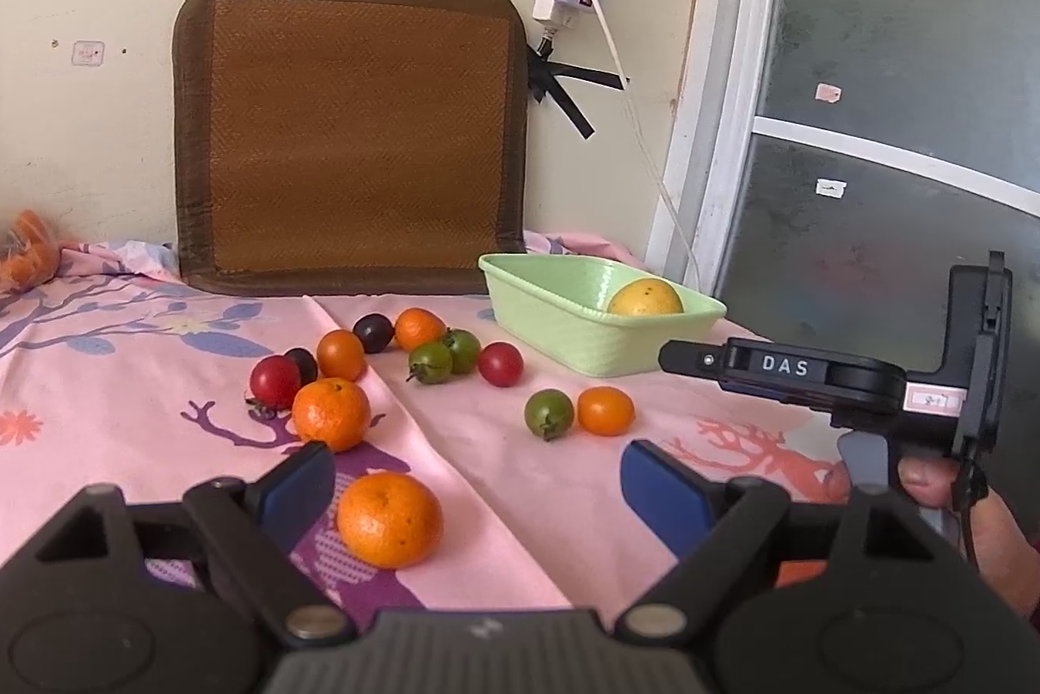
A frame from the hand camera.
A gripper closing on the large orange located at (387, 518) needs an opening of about 41 millimeters.
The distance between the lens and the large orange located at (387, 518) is 202 millimeters.
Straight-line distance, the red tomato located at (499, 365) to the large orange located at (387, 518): 178 millimeters.
